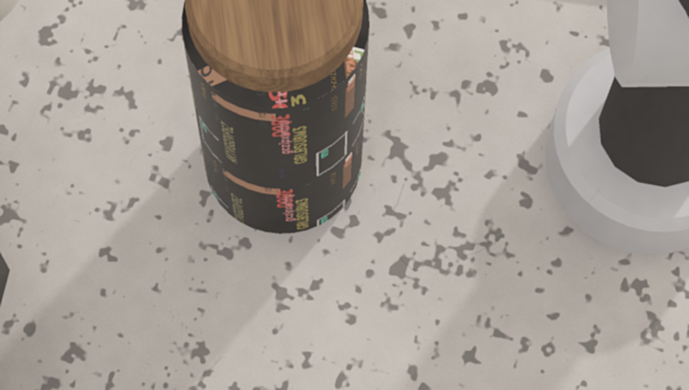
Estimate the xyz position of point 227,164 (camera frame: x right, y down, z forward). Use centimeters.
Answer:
(-4.1, -1.1, 64.3)

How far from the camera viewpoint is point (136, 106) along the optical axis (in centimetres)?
72.0

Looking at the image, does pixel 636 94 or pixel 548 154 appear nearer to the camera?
pixel 636 94

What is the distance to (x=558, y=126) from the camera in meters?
0.684

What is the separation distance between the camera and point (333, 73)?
580 mm

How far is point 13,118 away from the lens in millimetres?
718

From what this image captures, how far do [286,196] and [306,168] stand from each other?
0.084 ft

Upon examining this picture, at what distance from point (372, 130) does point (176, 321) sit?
10.8 centimetres

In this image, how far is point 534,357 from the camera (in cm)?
68.7

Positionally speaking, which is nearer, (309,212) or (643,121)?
(643,121)

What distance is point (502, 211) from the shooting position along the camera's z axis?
70.7 centimetres

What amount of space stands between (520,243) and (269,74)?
176 millimetres

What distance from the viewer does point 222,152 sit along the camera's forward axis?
25.01 inches

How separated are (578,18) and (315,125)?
177 millimetres

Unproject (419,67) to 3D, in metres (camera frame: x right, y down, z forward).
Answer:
(0.030, -0.051, 0.727)

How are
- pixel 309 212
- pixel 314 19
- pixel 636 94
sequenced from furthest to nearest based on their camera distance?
pixel 309 212 > pixel 636 94 > pixel 314 19

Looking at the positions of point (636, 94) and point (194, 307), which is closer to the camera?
point (636, 94)

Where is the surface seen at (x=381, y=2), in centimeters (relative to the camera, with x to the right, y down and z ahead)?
(1.5, -7.8, 73.7)

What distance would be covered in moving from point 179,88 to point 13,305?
108mm

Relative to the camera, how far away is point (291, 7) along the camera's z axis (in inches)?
22.39

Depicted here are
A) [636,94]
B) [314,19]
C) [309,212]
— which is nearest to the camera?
[314,19]

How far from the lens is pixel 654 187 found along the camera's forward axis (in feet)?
2.210

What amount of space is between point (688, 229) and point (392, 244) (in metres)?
0.113
